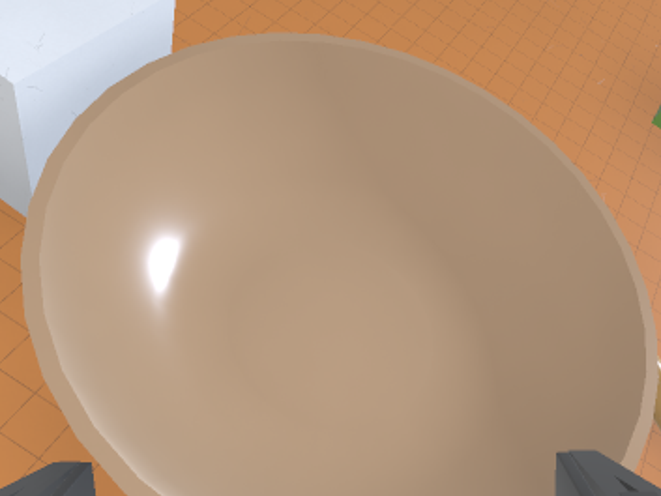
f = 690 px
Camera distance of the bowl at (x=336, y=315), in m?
Roughly 0.174 m.
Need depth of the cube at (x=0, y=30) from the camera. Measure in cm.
Estimated at 14.2 cm.
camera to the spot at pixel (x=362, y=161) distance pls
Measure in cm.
Estimated at 19.3 cm.
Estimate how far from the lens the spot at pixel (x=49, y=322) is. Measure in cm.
12.0 cm, roughly.
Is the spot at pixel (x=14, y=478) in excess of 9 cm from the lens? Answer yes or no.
Yes.
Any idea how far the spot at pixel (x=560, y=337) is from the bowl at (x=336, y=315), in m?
roughly 0.057 m
